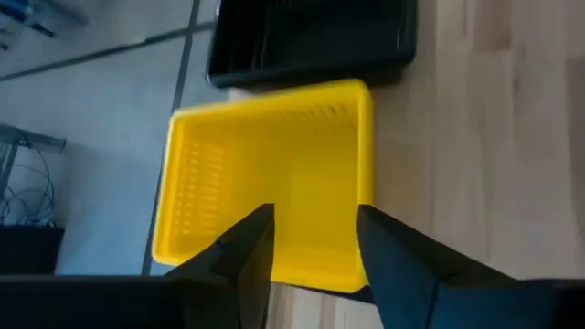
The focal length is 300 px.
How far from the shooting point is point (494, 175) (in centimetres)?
31.3

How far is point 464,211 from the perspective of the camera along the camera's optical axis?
1.046 ft

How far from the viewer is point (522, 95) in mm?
317

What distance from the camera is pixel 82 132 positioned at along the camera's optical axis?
2.340m

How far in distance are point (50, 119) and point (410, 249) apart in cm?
341.9

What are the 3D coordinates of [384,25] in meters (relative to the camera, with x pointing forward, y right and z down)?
(0.394, 0.120, -0.190)

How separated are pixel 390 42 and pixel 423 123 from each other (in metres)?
0.117

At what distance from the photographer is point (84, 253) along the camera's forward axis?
202.5cm

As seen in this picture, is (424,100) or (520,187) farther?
(424,100)

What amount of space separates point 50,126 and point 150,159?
1.453 meters

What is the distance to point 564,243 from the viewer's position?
277mm

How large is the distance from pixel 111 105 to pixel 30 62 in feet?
5.741

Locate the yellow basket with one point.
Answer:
(270,178)

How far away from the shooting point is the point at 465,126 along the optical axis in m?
0.335

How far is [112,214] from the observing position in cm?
196.8

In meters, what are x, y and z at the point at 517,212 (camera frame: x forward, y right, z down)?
(0.298, 0.227, 0.046)

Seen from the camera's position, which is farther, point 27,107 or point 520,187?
point 27,107

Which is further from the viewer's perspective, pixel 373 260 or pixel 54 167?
pixel 54 167
